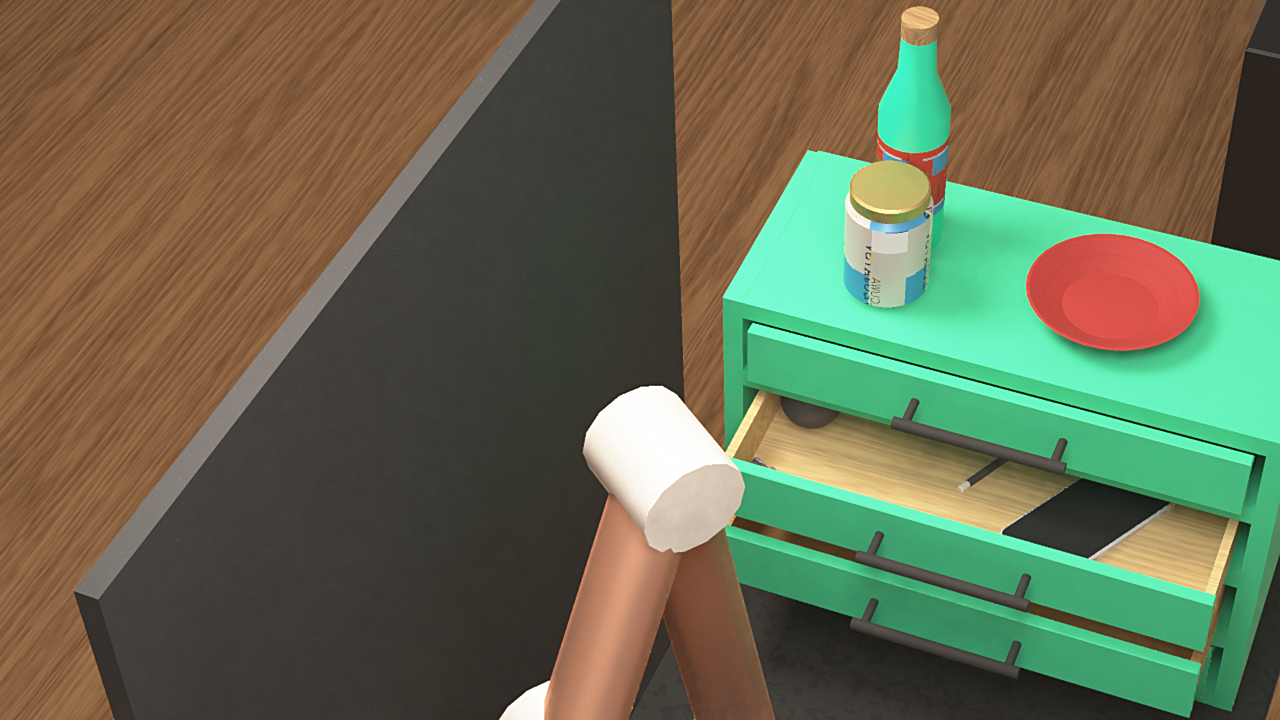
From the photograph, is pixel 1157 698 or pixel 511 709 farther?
pixel 1157 698

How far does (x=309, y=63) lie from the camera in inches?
172.96

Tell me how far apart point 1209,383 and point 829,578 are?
36.7cm

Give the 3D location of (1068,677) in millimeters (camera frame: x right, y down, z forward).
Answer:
(364, 270, 2005)

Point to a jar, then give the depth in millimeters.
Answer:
[888, 234], 1928 millimeters

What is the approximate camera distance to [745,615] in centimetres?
176.5

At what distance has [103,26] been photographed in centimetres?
449.9

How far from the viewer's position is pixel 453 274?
6.545ft

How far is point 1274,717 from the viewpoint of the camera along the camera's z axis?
3.256 m

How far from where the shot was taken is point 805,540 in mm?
2131

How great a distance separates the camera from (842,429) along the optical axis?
83.29 inches

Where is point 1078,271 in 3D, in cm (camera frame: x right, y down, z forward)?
(37.3, -7.5, 200.7)

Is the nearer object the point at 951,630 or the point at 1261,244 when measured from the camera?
the point at 951,630

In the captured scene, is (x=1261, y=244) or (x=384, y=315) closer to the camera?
(x=384, y=315)

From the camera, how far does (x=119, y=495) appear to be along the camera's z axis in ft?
11.912

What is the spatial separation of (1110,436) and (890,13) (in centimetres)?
262.0

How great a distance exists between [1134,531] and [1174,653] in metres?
0.113

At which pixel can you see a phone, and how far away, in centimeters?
(1087, 518), 201.9 centimeters

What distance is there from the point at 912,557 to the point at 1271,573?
0.389 metres
